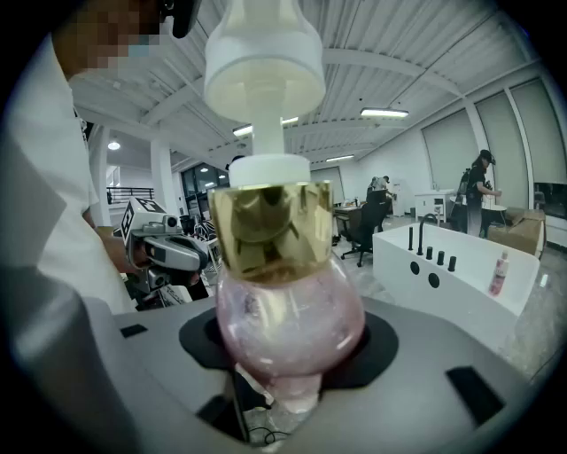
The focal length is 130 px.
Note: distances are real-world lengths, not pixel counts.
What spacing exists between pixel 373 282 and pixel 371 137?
4828mm

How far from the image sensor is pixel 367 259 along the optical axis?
194.1 cm

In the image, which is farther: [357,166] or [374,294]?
[357,166]

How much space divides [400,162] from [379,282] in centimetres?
432.2

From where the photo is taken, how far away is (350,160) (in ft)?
18.482

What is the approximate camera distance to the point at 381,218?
1606 millimetres

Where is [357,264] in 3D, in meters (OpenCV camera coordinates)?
(1.061, 0.565, 1.819)

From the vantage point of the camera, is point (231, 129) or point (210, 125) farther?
point (231, 129)

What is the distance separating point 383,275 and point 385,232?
487 millimetres

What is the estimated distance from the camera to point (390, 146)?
11.745 ft

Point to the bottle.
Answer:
[286, 306]

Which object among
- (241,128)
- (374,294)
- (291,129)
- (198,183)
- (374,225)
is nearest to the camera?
(374,294)

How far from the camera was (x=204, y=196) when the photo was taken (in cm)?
737.6

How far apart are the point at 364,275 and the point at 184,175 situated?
10411mm

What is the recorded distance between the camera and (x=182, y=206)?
24.158ft

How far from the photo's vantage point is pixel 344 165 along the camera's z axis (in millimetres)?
5771

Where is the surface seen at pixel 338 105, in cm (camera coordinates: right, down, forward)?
(107.1, -245.0, 207.0)

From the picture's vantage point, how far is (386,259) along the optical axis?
3.837 feet
